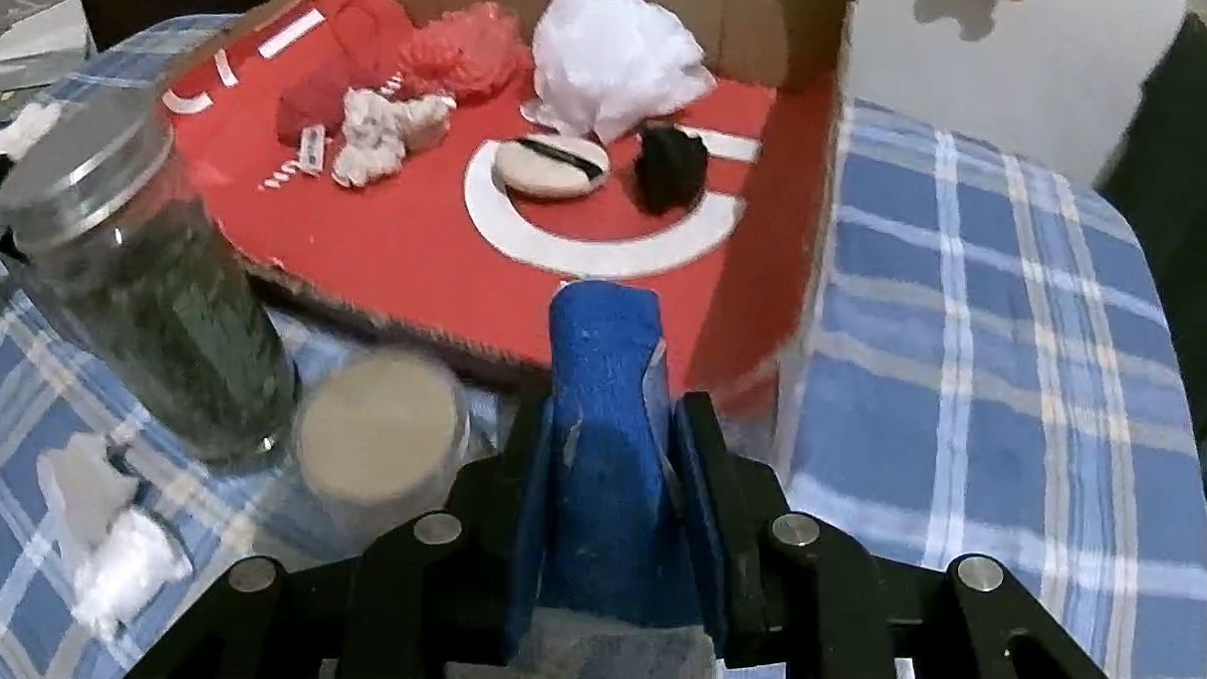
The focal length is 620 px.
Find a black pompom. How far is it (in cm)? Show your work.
Position in the image: (668, 166)
Edges: (666, 213), (674, 125)
Apparent size = √((674 - 666)² + (213 - 125)²) = 88 px
Physical size ≈ 3.9 cm
Distance from the camera = focal length × physical size / apparent size = 620 × 3.9 / 88 = 27.5 cm
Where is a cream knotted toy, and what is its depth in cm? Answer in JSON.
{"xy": [381, 131], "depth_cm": 28.6}
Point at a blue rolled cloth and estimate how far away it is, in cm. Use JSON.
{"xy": [600, 406], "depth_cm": 11.2}
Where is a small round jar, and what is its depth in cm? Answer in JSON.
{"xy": [381, 444], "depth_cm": 11.1}
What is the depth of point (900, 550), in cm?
16.0
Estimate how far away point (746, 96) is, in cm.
35.6
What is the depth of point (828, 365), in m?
0.213
